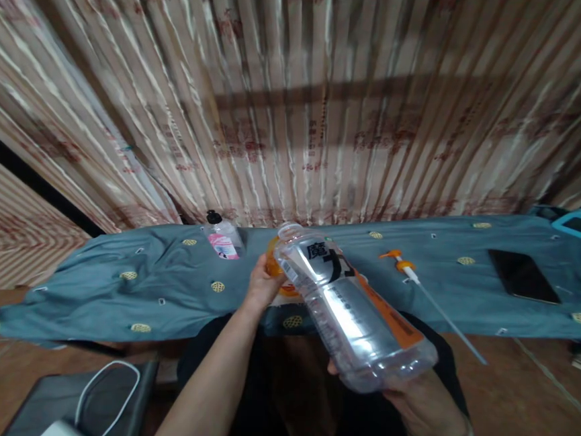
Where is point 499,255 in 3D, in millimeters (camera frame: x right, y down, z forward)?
(861, 207, 951)

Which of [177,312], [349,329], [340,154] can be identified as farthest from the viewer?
[340,154]

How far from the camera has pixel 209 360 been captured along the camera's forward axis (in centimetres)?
27.5

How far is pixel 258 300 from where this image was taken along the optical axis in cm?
34.3

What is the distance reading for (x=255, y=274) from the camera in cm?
37.9

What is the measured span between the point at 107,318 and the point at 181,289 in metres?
0.157

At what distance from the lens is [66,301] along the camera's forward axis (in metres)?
0.463

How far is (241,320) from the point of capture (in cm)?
31.7

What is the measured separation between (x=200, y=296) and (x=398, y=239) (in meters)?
0.556

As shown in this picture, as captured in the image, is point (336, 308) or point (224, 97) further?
point (224, 97)

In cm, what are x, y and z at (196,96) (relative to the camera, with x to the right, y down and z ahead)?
(-33.9, -57.6, 74.5)

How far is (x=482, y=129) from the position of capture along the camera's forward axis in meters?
0.907

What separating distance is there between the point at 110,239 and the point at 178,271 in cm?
26.1

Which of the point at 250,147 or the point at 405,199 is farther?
the point at 405,199

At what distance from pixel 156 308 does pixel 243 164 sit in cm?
74.0

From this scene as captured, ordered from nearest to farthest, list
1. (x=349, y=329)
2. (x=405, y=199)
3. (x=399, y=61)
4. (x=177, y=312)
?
(x=349, y=329)
(x=177, y=312)
(x=399, y=61)
(x=405, y=199)

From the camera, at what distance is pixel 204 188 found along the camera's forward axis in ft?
3.469

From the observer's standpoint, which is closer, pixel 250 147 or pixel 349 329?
pixel 349 329

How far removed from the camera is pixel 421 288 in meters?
0.488

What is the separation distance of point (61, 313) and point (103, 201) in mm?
878

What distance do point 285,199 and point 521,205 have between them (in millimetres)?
1162

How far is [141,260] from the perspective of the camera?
57.0cm

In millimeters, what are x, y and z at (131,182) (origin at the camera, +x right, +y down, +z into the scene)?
(-791, -231, 1013)
